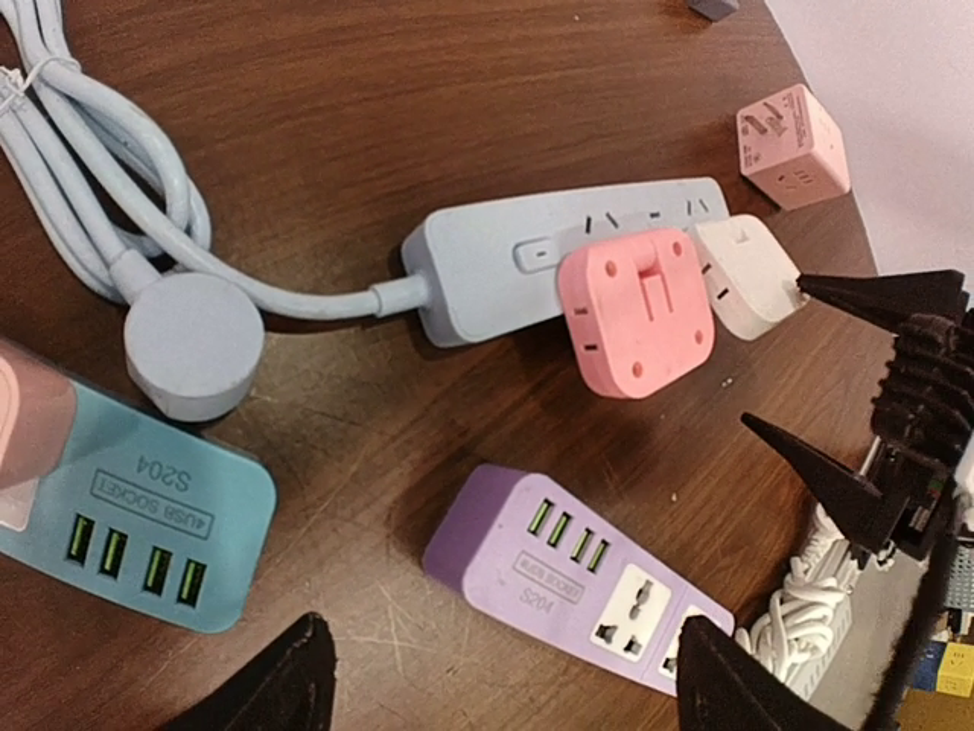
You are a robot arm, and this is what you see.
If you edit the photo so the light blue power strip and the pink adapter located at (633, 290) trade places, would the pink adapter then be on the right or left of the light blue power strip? Left
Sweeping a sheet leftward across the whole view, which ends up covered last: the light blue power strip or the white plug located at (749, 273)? The light blue power strip
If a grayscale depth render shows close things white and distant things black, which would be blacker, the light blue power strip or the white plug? The white plug
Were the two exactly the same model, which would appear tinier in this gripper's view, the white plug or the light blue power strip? The white plug
